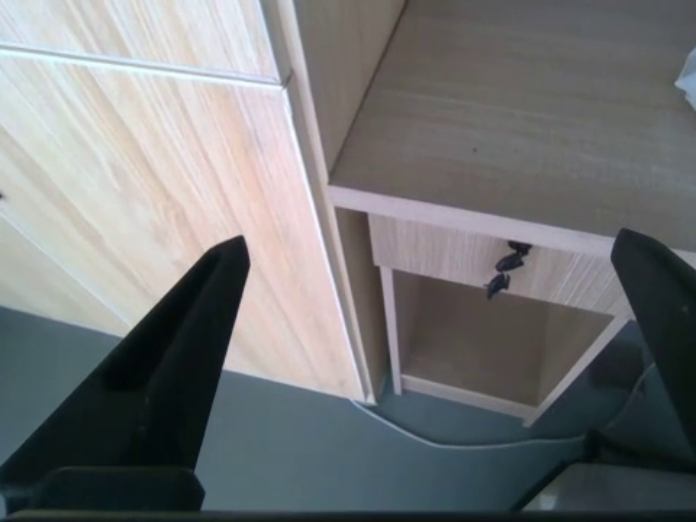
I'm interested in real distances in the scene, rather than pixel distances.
The vector from pixel 177,364 to pixel 606,219 has a length of 38.0cm.
For pixel 170,311 versus pixel 406,337, closer to the camera is pixel 170,311.
The straight-line distance between pixel 577,318 and pixel 170,311 is 72.6cm.
The distance between the lens and pixel 177,364 is 9.1cm.
Along the camera's viewing axis, pixel 293,440 is 101.2cm out.
